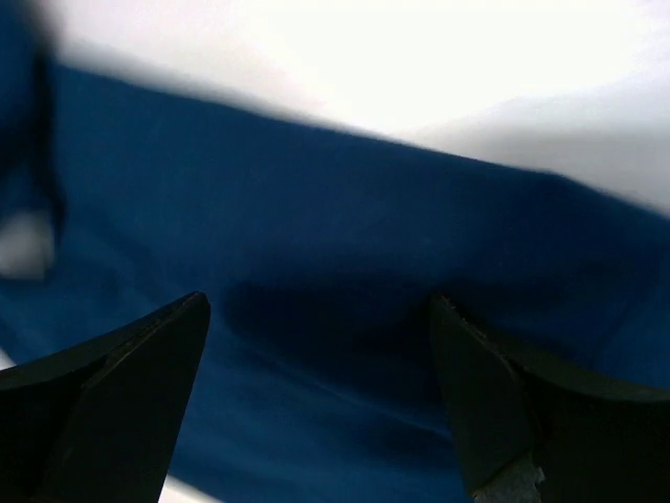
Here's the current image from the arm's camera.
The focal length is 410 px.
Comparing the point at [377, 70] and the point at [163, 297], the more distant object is the point at [163, 297].
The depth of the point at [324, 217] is 143 mm.
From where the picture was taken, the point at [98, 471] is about 81 mm away.
